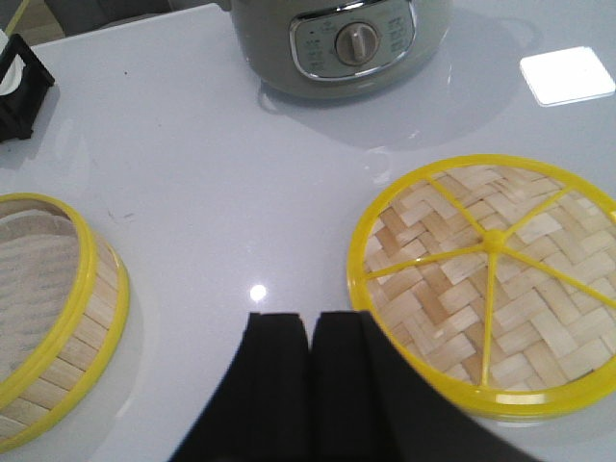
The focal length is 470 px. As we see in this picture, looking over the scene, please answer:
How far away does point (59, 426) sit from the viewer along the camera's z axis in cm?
37.4

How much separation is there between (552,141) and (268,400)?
1.452 ft

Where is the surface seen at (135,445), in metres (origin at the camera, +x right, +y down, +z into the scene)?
(-0.125, 0.167, 0.354)

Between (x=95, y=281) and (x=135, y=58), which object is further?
(x=135, y=58)

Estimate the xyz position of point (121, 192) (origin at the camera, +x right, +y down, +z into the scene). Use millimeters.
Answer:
(-199, -30, 519)

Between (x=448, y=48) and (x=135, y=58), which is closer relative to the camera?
(x=448, y=48)

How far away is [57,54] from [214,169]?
403 millimetres

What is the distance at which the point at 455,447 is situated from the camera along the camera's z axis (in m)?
0.067

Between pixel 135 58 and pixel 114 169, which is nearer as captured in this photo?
pixel 114 169

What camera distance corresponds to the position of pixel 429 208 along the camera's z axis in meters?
0.389

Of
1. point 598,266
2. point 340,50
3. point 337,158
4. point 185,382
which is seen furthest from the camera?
point 337,158

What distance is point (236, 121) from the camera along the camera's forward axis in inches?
21.66

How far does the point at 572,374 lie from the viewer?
0.998 ft

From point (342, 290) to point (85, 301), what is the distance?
0.668 ft

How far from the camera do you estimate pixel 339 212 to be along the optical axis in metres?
0.443

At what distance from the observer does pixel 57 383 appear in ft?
1.157

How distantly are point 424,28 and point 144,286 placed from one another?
36.9 cm

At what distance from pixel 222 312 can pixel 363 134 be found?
232 mm

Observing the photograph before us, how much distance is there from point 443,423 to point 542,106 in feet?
1.546

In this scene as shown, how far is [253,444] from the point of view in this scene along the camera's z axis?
0.233 feet

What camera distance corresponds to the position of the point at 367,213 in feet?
1.355

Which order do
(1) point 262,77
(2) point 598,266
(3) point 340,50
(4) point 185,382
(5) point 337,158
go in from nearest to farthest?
(2) point 598,266 → (4) point 185,382 → (3) point 340,50 → (5) point 337,158 → (1) point 262,77

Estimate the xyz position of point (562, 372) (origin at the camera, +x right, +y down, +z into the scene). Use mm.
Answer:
(165, 97, 305)
